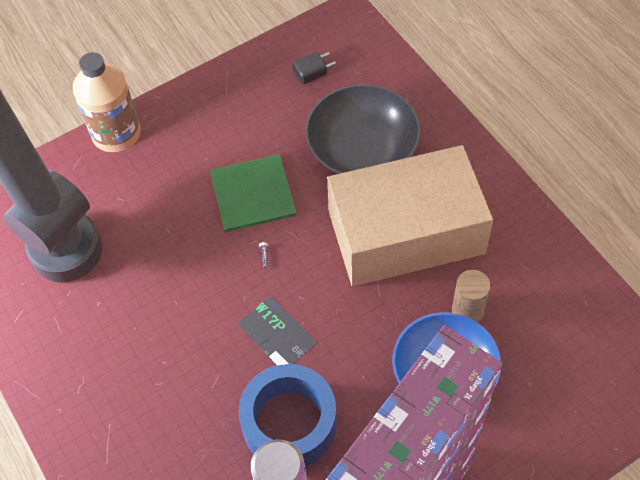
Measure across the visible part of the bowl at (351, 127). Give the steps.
Real size ~ 14.8 cm
Endpoints: (306, 138), (415, 113)
Size in the image = sqrt((415 - 306)**2 + (138 - 113)**2) = 112 px
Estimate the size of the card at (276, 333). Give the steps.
Real size ~ 8.4 cm
Endpoints: (253, 310), (300, 356)
Size in the image = sqrt((300 - 253)**2 + (356 - 310)**2) = 66 px
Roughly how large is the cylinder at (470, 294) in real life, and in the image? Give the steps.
Real size ~ 5.8 cm
Endpoints: (465, 316), (477, 270)
Size in the image = sqrt((477 - 465)**2 + (316 - 270)**2) = 48 px
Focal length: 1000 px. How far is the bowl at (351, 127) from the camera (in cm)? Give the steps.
Depth = focal length * real size / size in the image = 1000 * 14.8 / 112 = 132.1 cm
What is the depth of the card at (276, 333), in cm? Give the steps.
Depth = focal length * real size / size in the image = 1000 * 8.4 / 66 = 127.3 cm
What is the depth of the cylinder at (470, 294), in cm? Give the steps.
Depth = focal length * real size / size in the image = 1000 * 5.8 / 48 = 120.8 cm
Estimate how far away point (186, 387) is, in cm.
117.3
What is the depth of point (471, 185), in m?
1.201
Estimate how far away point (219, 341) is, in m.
1.201
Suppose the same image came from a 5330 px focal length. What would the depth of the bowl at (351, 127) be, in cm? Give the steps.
Depth = focal length * real size / size in the image = 5330 * 14.8 / 112 = 704.3 cm
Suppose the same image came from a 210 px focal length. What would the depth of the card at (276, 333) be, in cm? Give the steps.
Depth = focal length * real size / size in the image = 210 * 8.4 / 66 = 26.7 cm
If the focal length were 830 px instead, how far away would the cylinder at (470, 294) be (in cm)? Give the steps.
Depth = focal length * real size / size in the image = 830 * 5.8 / 48 = 100.3 cm
